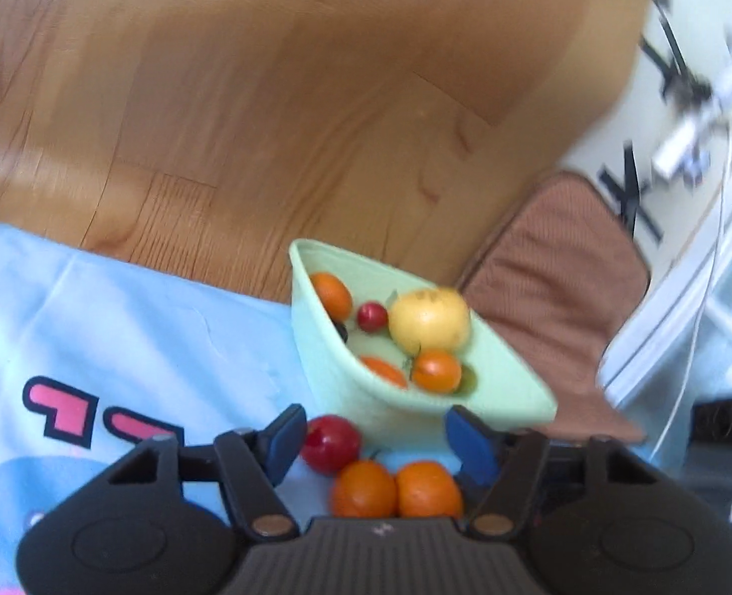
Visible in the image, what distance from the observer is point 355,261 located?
0.30 m

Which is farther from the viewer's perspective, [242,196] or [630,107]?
[630,107]

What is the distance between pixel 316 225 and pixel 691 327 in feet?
2.09

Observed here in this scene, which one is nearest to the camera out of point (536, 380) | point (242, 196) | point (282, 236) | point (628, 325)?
point (536, 380)

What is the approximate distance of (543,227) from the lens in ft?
1.14

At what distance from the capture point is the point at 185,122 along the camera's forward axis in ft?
0.72

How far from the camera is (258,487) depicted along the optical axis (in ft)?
0.23

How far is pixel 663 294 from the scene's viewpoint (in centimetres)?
51.0

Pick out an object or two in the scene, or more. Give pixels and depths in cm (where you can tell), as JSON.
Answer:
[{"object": "yellow pear", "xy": [429, 319], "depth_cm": 27.0}, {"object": "wooden floor", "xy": [273, 108], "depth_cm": 23.1}, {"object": "red cherry", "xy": [372, 314], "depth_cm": 28.4}, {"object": "pale green tray", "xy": [504, 408]}, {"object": "brown cushion", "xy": [559, 283], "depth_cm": 39.4}, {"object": "red fruit", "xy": [331, 443], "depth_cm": 15.3}]

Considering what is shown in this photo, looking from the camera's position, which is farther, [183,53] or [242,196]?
[242,196]

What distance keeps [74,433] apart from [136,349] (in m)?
0.06

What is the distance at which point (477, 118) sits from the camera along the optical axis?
0.27 meters

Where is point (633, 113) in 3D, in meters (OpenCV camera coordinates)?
(0.298, -0.218, 0.305)

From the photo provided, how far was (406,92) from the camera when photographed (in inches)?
9.60

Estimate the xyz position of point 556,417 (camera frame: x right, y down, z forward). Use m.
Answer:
(0.183, 0.114, 0.314)

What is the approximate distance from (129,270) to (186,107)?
0.12 meters

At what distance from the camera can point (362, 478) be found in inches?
5.56

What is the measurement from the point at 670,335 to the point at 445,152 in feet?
1.75
